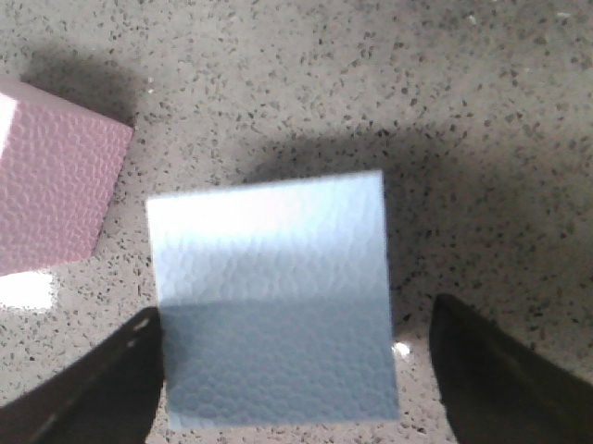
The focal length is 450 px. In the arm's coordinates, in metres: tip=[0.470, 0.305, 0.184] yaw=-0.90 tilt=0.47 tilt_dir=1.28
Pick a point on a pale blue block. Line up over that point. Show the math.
Pale blue block: at (272, 286)
Going straight down, the gripper lands at: (305, 336)
Offset right in the picture ≈ -0.006 m
Offset up in the picture ≈ 0.014 m
Picture right, in the arm's axes = (cos(yaw), sin(yaw)) = (cos(-0.90), sin(-0.90)) = (0.622, -0.783)
Picture up, in the arm's axes = (-sin(yaw), cos(yaw)) = (0.783, 0.622)
Move = offset right × picture right + offset up × picture up = -0.006 × (0.622, -0.783) + 0.014 × (0.783, 0.622) = (0.007, 0.013) m
New position = tip + move = (0.470, 0.305) + (0.007, 0.013) = (0.477, 0.318) m
Distance to move = √(0.007² + 0.013²) = 0.015 m
Lined up before moving (within 0.02 m)? 0.015 < 0.02, so yes
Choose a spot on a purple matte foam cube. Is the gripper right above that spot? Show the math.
Purple matte foam cube: at (62, 150)
Going straight down, the gripper lands at: (305, 336)
Offset right in the picture ≈ -0.089 m
Offset up in the picture ≈ 0.055 m
Picture right, in the arm's axes = (cos(yaw), sin(yaw)) = (cos(-0.90), sin(-0.90)) = (0.622, -0.783)
Picture up, in the arm's axes = (-sin(yaw), cos(yaw)) = (0.783, 0.622)
Move = offset right × picture right + offset up × picture up = -0.089 × (0.622, -0.783) + 0.055 × (0.783, 0.622) = (-0.012, 0.104) m
New position = tip + move = (0.470, 0.305) + (-0.012, 0.104) = (0.458, 0.409) m
Distance to move = √((-0.012)² + 0.104²) = 0.105 m
Lined up (within 0.02 m)? 0.105 ≥ 0.02, so no
